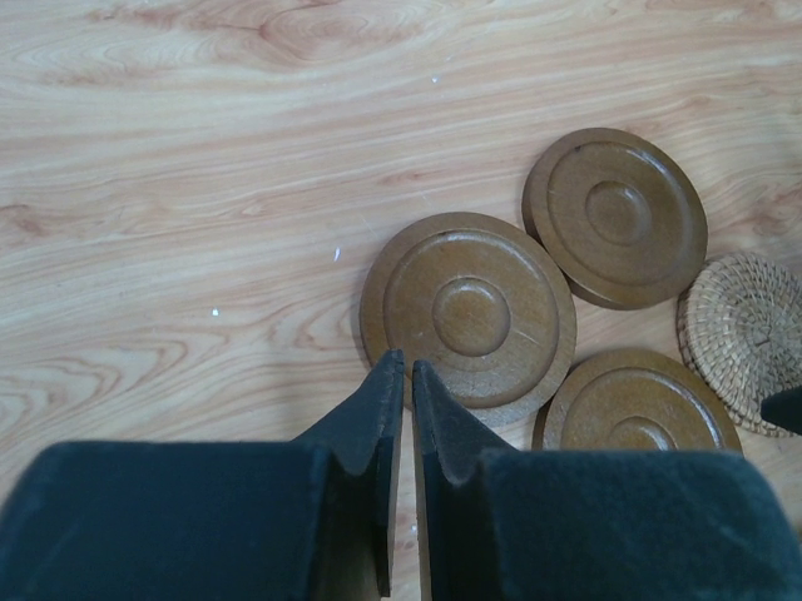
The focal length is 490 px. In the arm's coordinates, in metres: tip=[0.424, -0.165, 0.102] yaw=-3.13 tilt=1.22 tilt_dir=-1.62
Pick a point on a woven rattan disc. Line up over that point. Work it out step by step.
Woven rattan disc: pixel (739, 316)
Going straight down, the gripper lands at: (376, 403)
Gap right in the image: about 0.200 m
Gap up in the image: about 0.056 m
Image right, in the arm's axes = (cos(yaw), sin(yaw)) = (cos(-3.13), sin(-3.13)) = (-1.000, -0.012)
Image up, in the arm's axes = (-sin(yaw), cos(yaw)) = (0.012, -1.000)
Move = gap right * image right + gap up * image up = 0.200 * (-1.000, -0.012) + 0.056 * (0.012, -1.000) = (-0.199, -0.058) m
Target = tip + move = (0.424, -0.165) + (-0.199, -0.058) = (0.225, -0.223) m
Length of the move = sqrt((-0.199)^2 + (-0.058)^2) = 0.207 m
Lined up to begin with (within 0.02 m)? 0.207 >= 0.02, so no
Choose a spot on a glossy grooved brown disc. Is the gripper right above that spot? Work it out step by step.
Glossy grooved brown disc: pixel (614, 209)
Going straight down, the gripper lands at: (376, 403)
Gap right in the image: about 0.129 m
Gap up in the image: about 0.114 m
Image right, in the arm's axes = (cos(yaw), sin(yaw)) = (cos(-3.13), sin(-3.13)) = (-1.000, -0.012)
Image up, in the arm's axes = (-sin(yaw), cos(yaw)) = (0.012, -1.000)
Move = gap right * image right + gap up * image up = 0.129 * (-1.000, -0.012) + 0.114 * (0.012, -1.000) = (-0.128, -0.116) m
Target = tip + move = (0.424, -0.165) + (-0.128, -0.116) = (0.296, -0.281) m
Length of the move = sqrt((-0.128)^2 + (-0.116)^2) = 0.173 m
Lined up (within 0.02 m)? 0.173 >= 0.02, so no
